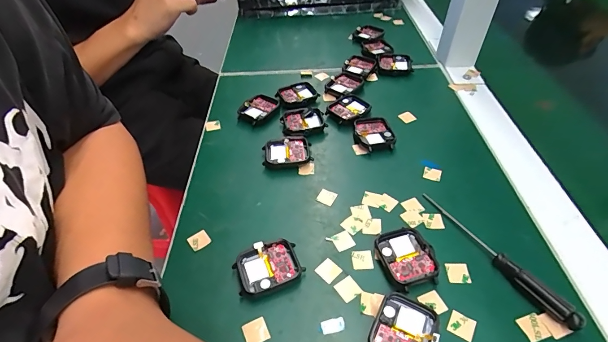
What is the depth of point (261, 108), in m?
0.384
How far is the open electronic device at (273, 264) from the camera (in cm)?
25.1
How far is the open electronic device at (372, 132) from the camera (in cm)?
35.2
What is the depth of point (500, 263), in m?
0.245
